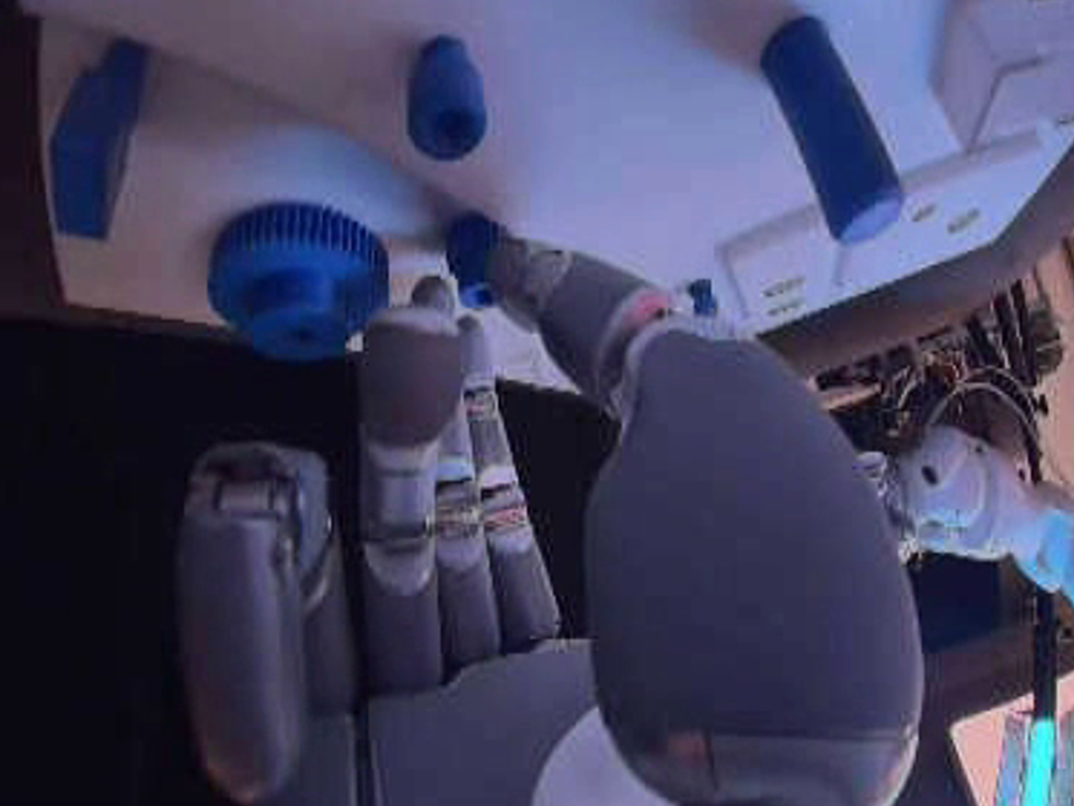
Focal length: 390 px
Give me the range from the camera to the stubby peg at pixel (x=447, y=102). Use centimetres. 5.0 centimetres, roughly.
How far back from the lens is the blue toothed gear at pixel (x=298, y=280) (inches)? About 3.8 inches from the camera.
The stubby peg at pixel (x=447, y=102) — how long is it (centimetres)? around 1.9 centimetres
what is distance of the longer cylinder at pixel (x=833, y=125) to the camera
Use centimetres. About 5.4 centimetres from the camera.
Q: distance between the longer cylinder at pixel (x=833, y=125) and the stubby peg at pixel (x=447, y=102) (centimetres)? About 6.8 centimetres, straight-line.
